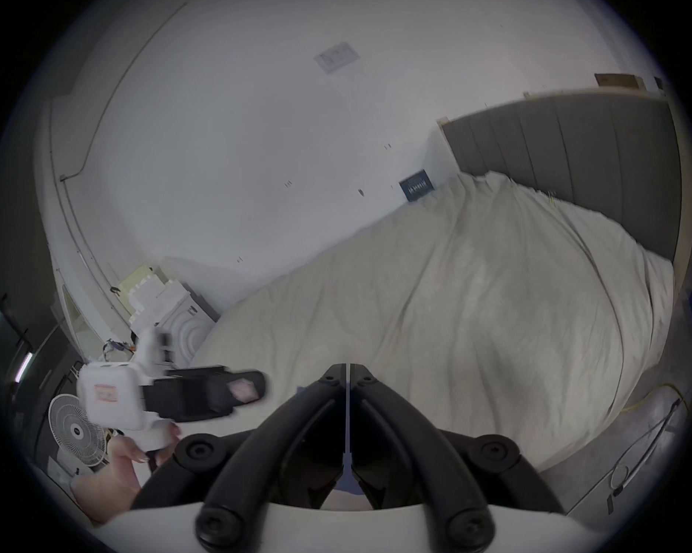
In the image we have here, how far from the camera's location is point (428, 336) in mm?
387

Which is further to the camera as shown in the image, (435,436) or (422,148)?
(422,148)

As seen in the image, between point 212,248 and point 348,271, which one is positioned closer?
point 348,271

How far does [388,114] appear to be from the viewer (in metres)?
0.93

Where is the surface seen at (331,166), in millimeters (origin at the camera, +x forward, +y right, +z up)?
(1094, -84, 631)

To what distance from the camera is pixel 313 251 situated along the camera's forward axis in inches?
53.47

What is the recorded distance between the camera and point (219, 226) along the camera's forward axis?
128.5cm

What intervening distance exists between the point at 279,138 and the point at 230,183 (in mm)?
430

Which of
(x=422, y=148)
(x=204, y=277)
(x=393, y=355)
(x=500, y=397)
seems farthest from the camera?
(x=204, y=277)

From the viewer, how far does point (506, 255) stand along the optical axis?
389mm

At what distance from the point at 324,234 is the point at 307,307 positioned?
646mm

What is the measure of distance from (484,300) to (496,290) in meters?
0.04

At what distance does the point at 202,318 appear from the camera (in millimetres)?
1469

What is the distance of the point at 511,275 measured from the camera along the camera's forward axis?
1.150ft

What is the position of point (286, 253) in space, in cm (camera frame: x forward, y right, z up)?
(137.3, -40.4, 15.3)

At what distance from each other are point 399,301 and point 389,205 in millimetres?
850

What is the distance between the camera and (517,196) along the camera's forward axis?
46.8 centimetres

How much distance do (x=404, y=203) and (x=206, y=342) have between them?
1578 mm

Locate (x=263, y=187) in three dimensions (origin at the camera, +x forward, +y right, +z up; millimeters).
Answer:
(1155, -511, 548)

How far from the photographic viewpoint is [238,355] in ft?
2.55

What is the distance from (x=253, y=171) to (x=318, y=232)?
57.2 cm

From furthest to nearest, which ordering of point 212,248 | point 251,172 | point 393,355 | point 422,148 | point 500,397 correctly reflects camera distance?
1. point 212,248
2. point 251,172
3. point 422,148
4. point 393,355
5. point 500,397

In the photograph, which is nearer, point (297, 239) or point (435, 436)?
point (435, 436)
